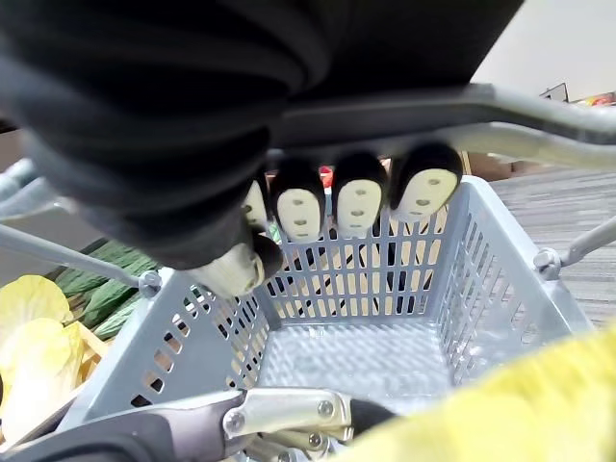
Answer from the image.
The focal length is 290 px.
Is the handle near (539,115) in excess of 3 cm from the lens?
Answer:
Yes
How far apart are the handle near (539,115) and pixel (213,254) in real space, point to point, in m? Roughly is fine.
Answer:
0.09
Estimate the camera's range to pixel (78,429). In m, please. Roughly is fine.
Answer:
0.09
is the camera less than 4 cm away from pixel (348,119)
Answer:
No
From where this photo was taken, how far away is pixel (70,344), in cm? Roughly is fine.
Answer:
54
